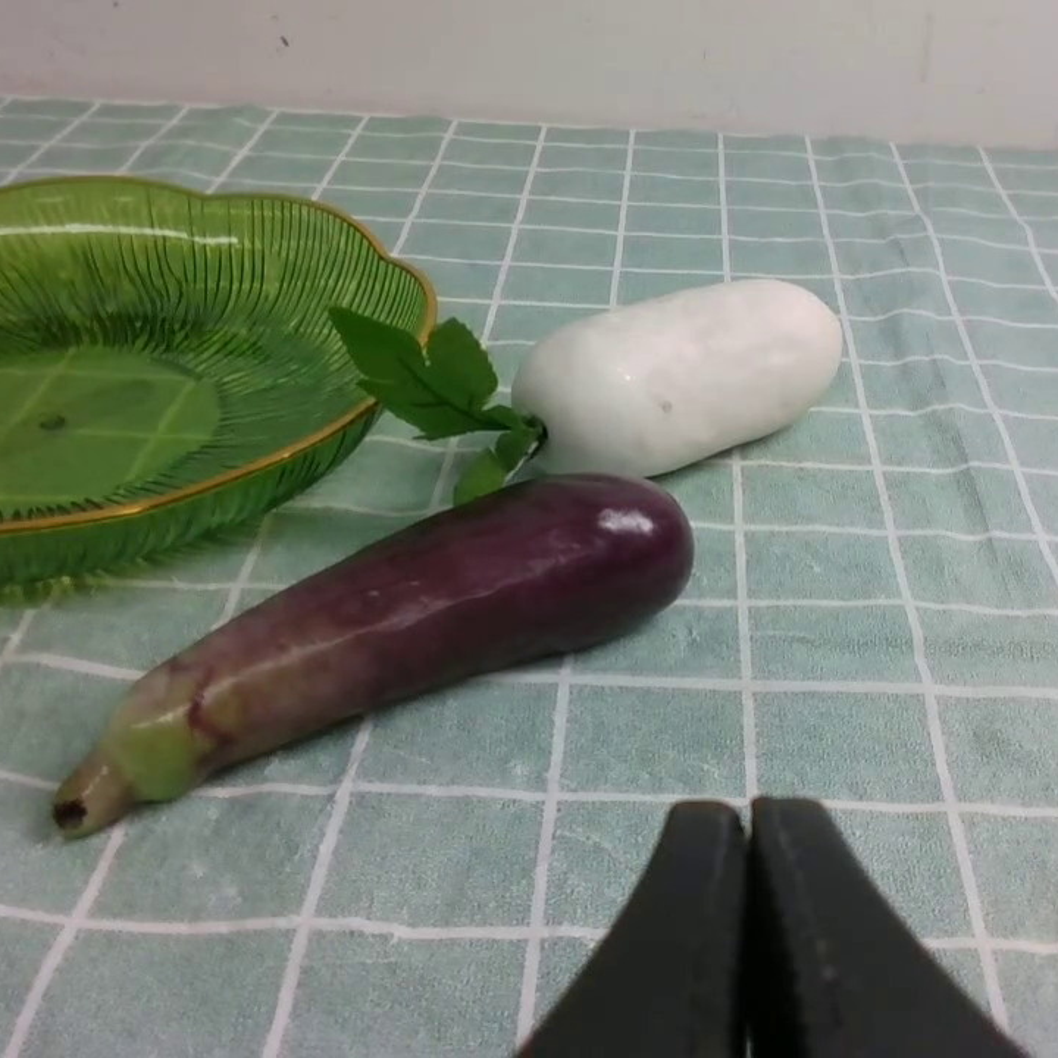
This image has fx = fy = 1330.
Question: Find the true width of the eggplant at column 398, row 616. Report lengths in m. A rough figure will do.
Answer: approximately 0.04m

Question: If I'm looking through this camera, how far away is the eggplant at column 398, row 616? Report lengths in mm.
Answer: approximately 320mm

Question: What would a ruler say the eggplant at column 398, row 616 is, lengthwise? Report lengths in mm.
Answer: approximately 151mm

